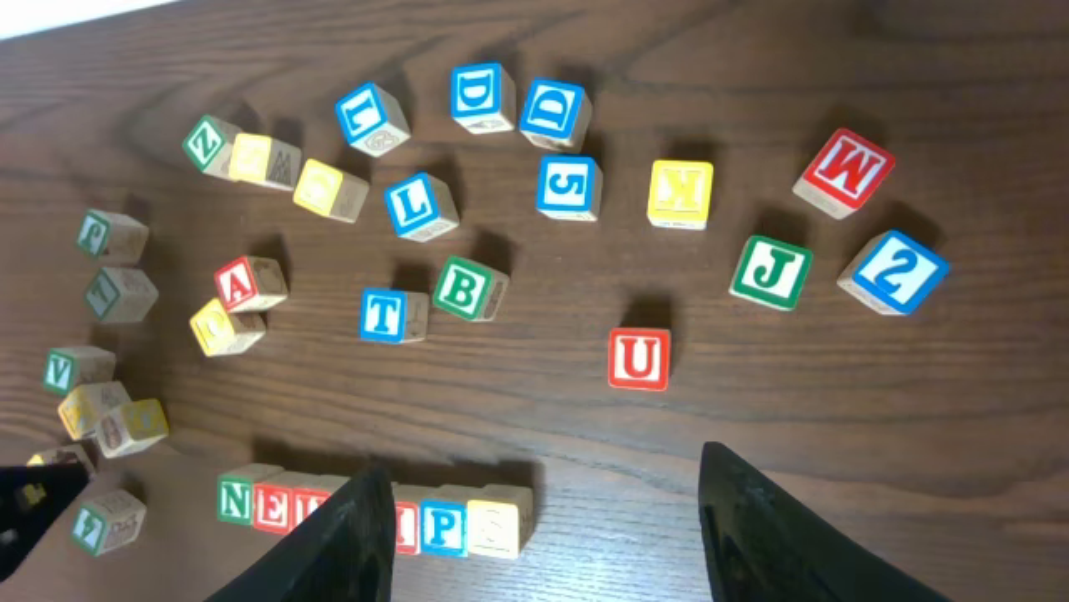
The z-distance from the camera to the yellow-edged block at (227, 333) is 14 in.
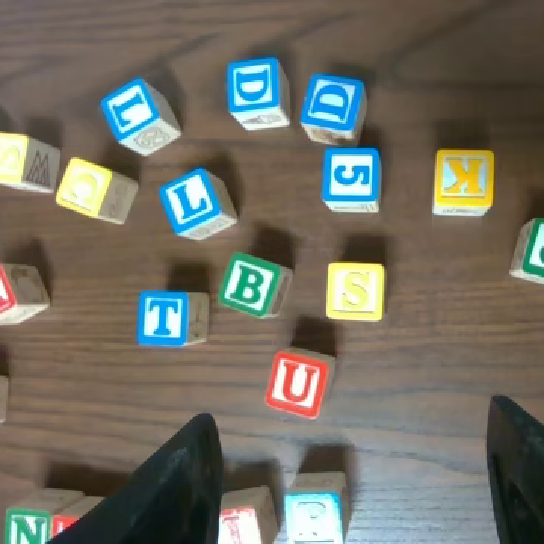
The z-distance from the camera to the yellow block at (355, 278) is 10 in.
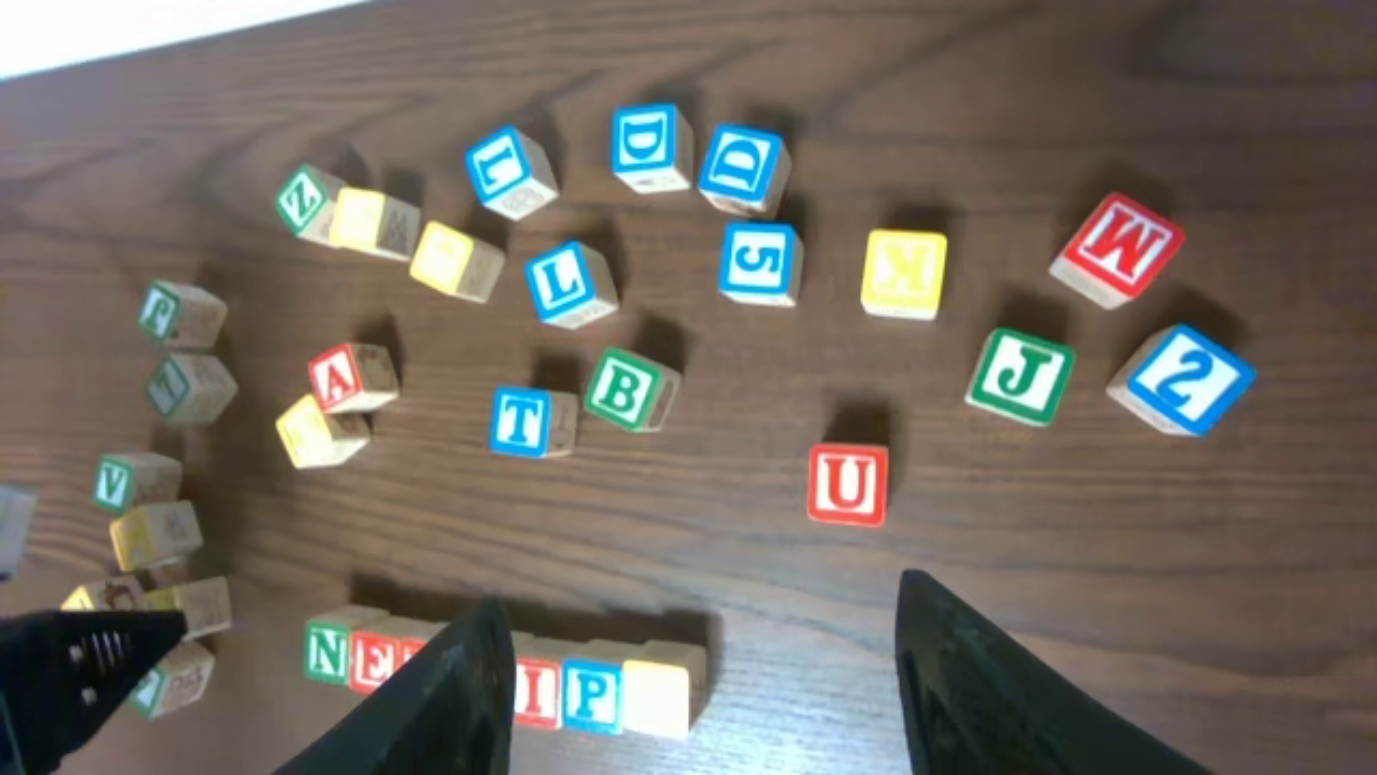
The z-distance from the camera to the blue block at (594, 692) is 12 in.
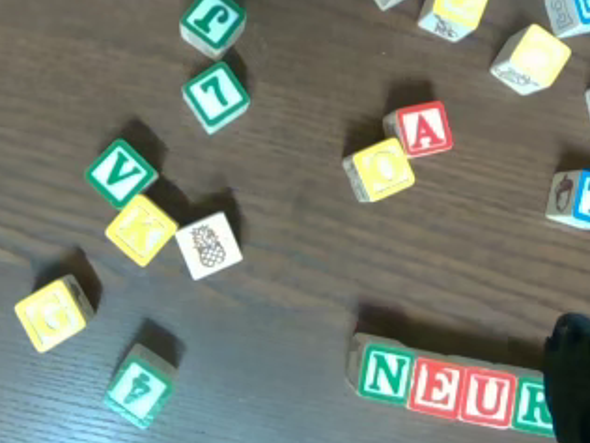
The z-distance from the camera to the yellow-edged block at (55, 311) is 13 in.
